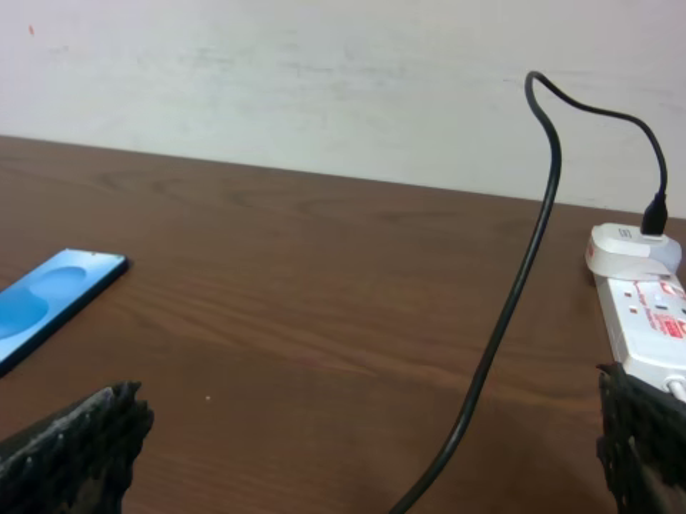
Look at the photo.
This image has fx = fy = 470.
Input: Say the depth of the strip at pixel <653, 309>.
Output: About 346 mm.
Input: Pixel <199, 317> to the strip at pixel <653, 309>, how far?
Output: About 359 mm.
Input: Tell me if pixel <239, 270> is nearer to the camera than 1000 mm. (Y/N)
Output: Y.
